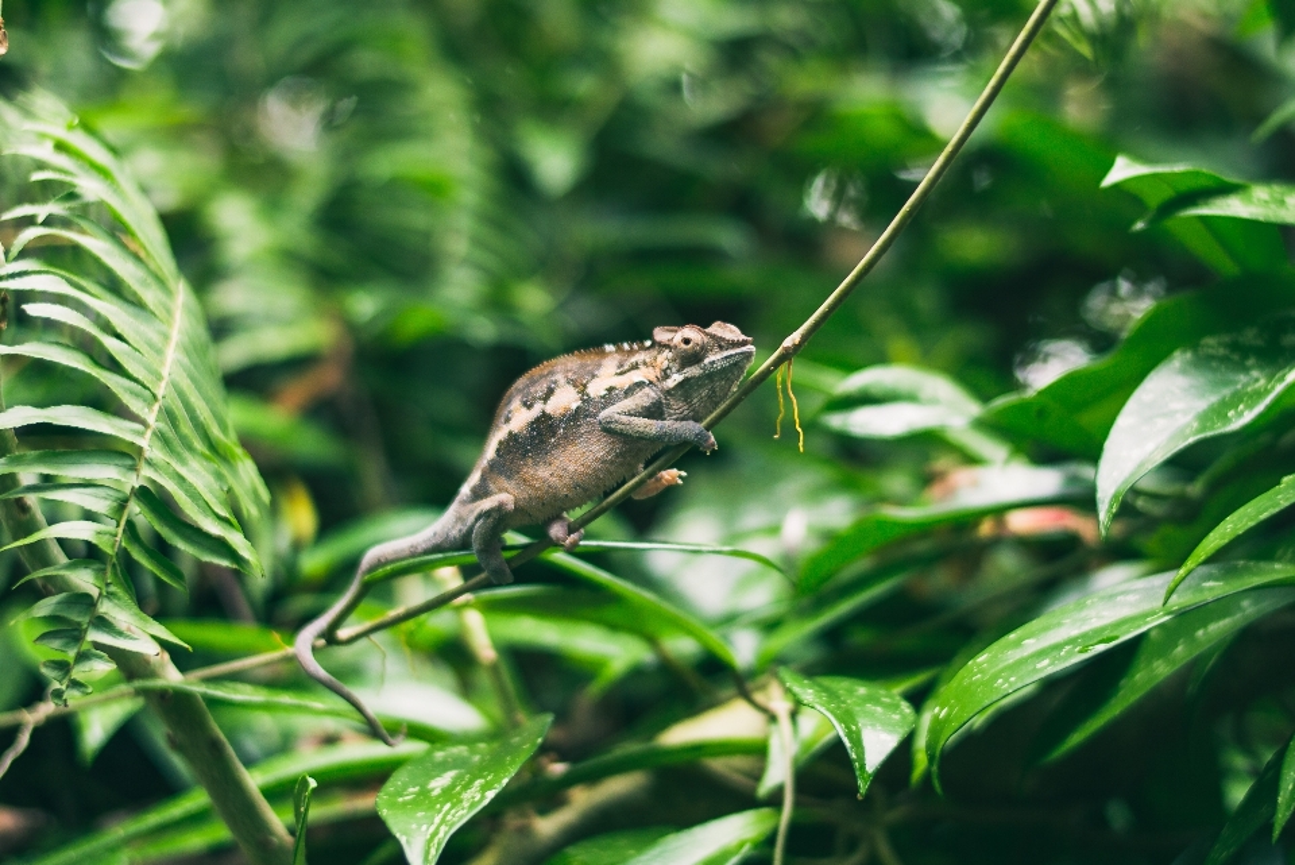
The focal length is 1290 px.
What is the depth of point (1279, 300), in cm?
55.6
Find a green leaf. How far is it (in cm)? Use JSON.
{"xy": [584, 548], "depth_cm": 52.5}
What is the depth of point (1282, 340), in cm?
52.9
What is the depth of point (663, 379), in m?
0.596
